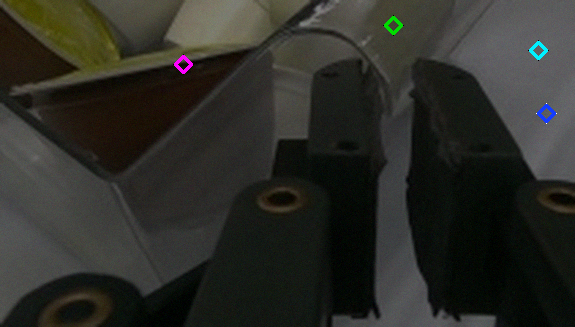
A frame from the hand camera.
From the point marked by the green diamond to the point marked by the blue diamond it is 114 mm.
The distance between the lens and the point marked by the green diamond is 119 mm.
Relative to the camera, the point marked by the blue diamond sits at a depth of 207 mm.
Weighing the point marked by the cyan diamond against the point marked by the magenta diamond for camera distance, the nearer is the point marked by the magenta diamond.
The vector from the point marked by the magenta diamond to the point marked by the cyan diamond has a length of 174 mm.
